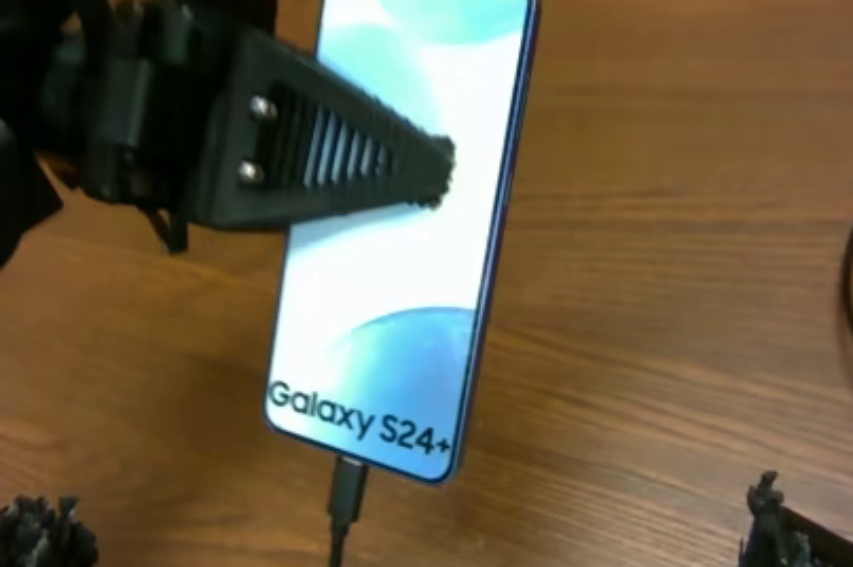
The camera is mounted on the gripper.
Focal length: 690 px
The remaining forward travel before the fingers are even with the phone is 15.4 cm.
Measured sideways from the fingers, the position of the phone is 0.3 cm right.
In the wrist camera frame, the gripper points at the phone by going up.
